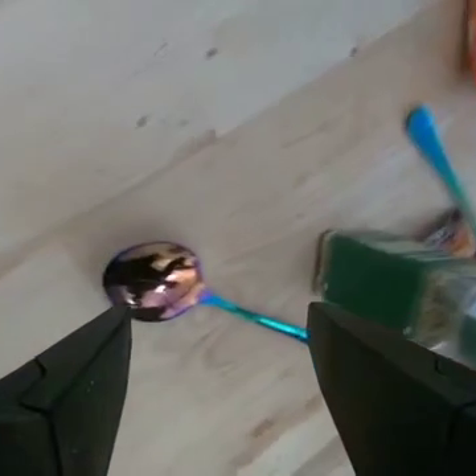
To keep a tool well away from the green-lidded jar @ (450, 298), on which side of the purple-bowled spoon @ (152, 280) should it wait, left or right in the image?
Left

From the camera's angle, does the green-lidded jar @ (450, 298) head right if it's pushed away from the purple-bowled spoon @ (152, 280)?
Yes

